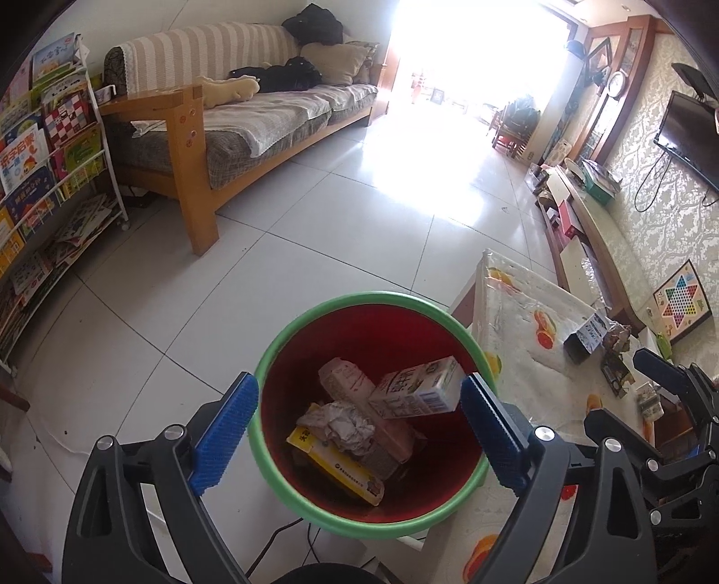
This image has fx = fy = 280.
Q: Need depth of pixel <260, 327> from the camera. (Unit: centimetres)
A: 76.7 cm.
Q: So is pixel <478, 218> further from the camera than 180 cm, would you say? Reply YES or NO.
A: NO.
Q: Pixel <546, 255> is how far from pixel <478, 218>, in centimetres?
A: 49.5 cm.
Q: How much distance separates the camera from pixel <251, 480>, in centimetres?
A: 52.0 cm.
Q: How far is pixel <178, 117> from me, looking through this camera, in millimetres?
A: 480 mm.
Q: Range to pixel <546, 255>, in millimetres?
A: 1384 mm.
